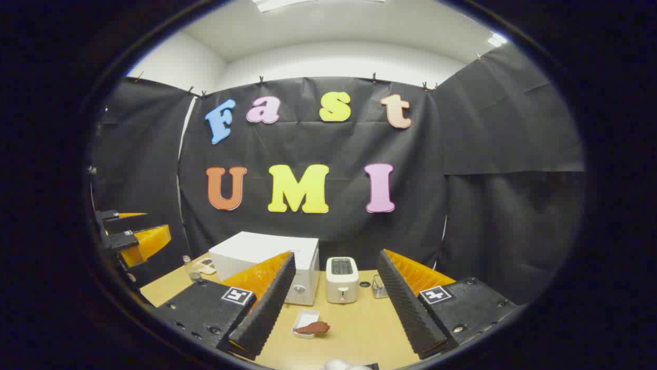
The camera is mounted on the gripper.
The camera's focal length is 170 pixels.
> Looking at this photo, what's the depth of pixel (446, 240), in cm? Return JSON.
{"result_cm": 85}
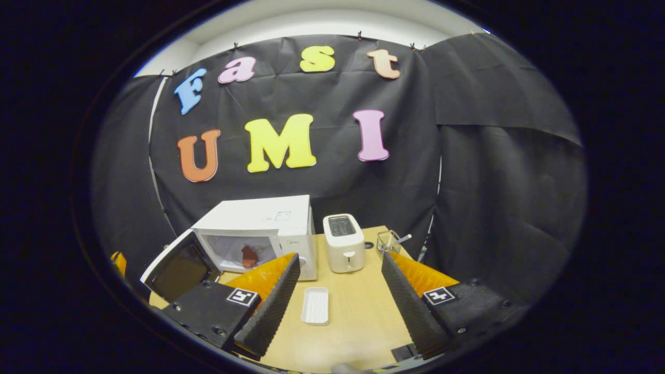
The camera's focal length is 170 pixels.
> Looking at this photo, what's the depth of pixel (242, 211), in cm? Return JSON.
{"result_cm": 56}
